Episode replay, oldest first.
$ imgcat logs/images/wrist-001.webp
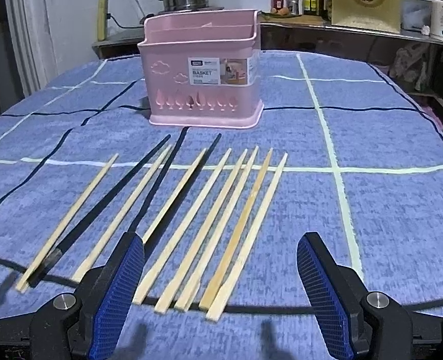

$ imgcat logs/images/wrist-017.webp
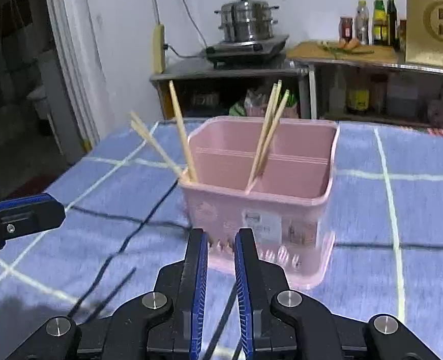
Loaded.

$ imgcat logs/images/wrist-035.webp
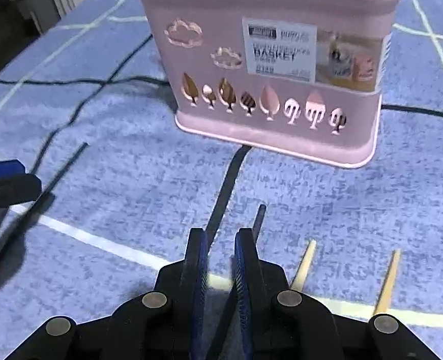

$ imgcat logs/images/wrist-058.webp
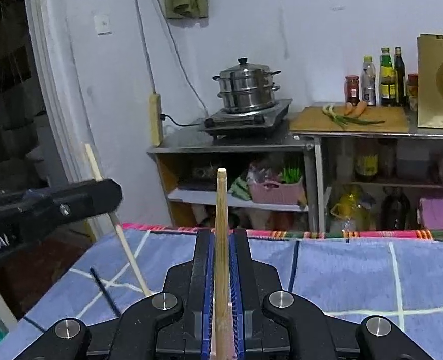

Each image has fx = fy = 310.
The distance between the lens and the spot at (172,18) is 1.499m.
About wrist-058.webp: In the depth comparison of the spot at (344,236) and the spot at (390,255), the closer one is the spot at (390,255).
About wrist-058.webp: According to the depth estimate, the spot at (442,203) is 1.123m from the camera.
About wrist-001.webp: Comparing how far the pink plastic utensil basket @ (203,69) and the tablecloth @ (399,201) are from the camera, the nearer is the tablecloth.
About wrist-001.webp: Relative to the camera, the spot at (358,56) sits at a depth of 1.469m.
